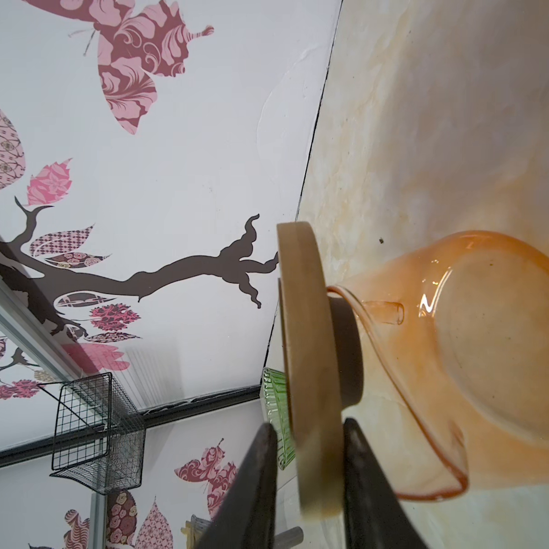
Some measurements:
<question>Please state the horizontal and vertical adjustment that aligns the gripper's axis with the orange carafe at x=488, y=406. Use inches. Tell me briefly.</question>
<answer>You'd move 3.9 inches to the right and 2.0 inches down.</answer>
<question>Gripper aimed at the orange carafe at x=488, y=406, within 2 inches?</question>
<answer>nope</answer>
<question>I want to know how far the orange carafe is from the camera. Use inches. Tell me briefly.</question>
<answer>The orange carafe sits about 6.4 inches away.</answer>
